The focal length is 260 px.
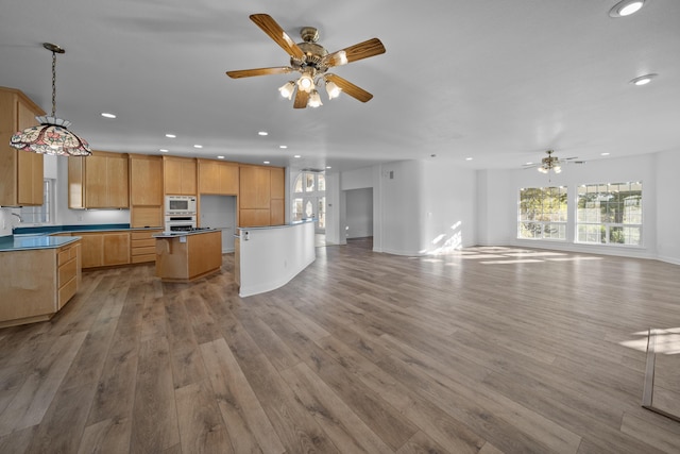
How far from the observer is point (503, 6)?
1.79m

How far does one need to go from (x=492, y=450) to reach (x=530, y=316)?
8.04 feet

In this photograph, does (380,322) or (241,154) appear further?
(241,154)

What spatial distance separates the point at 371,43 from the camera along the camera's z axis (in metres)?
1.64

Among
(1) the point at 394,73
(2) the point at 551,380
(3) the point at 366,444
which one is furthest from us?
(1) the point at 394,73

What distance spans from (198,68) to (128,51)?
539 mm

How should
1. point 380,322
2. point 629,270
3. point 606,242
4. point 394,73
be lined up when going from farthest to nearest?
point 606,242 → point 629,270 → point 380,322 → point 394,73

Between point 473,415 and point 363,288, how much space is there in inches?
114

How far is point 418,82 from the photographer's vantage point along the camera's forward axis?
9.46 feet

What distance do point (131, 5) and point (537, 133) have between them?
5950 millimetres

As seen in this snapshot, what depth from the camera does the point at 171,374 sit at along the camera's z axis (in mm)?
2189

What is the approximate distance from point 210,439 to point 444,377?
1.73 metres

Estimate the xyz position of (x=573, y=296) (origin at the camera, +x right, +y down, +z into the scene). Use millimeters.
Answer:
(3662, 1084, 4090)

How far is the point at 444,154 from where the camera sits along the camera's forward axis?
6977 millimetres

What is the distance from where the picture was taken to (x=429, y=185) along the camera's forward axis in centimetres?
820

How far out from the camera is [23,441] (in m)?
1.54

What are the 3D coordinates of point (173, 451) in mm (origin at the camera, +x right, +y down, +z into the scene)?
(-941, 1268, 1474)

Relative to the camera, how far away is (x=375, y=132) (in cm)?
477

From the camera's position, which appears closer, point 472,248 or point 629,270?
point 629,270

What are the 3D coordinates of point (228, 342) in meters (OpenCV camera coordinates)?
(-1.16, 1.21, 2.72)

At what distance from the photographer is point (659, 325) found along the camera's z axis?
3.04 meters

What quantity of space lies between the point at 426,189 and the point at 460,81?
5.39m

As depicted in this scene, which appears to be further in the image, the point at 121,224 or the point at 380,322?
the point at 121,224
